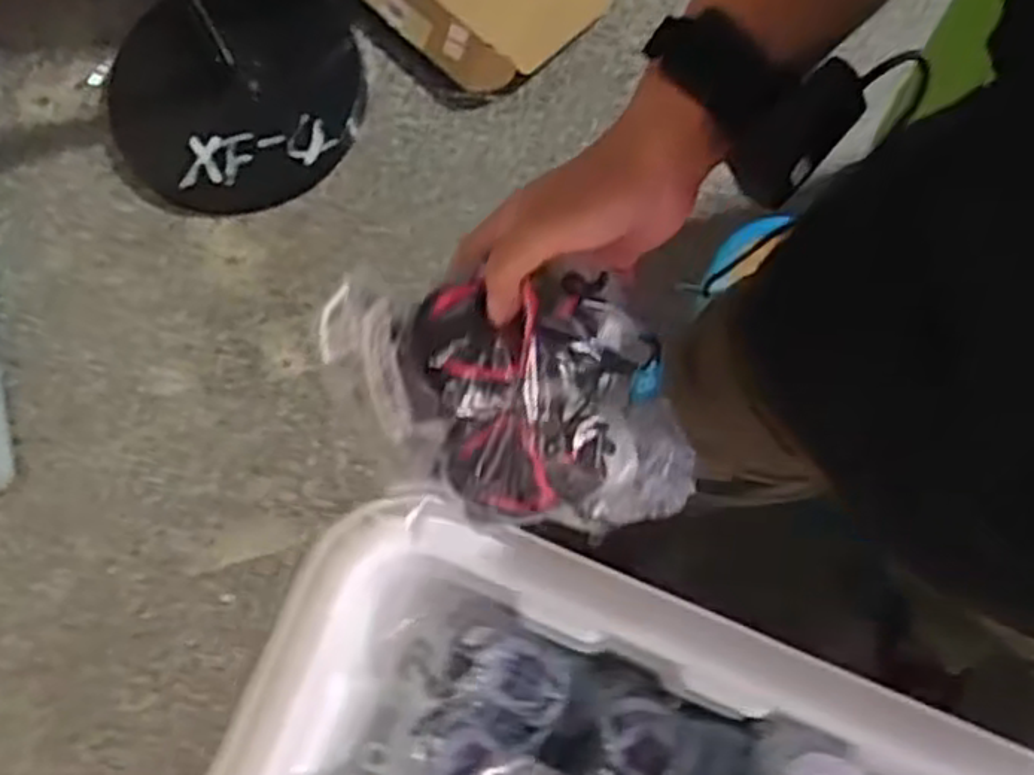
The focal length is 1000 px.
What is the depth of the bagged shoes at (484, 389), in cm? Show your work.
Opposite edges: (318, 351), (659, 351)
Real size: about 18.2 cm
Size in the image = 659 - 318 = 341 px
Depth = focal length * real size / size in the image = 1000 * 18.2 / 341 = 53.4 cm
